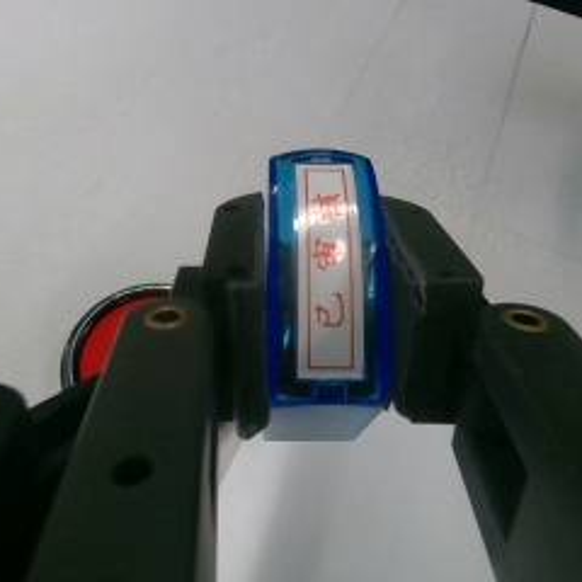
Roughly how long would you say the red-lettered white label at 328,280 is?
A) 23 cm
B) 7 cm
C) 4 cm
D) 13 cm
C) 4 cm
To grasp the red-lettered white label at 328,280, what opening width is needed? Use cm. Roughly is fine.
1 cm
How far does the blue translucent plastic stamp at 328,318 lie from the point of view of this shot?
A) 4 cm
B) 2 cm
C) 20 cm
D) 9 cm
D) 9 cm
